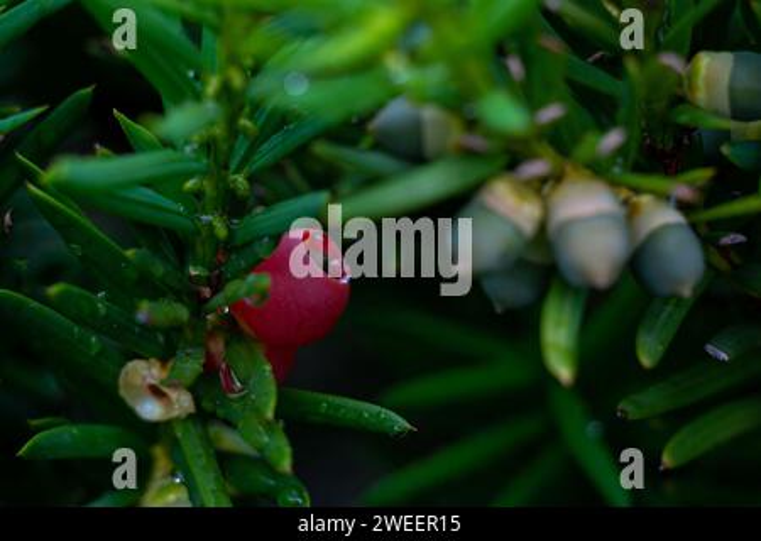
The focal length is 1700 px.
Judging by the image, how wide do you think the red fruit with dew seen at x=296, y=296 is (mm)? 9mm
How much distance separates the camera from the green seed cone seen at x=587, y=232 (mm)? 129mm
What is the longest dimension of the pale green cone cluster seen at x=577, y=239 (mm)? 18mm
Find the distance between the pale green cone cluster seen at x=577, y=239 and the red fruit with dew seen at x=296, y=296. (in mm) 32mm
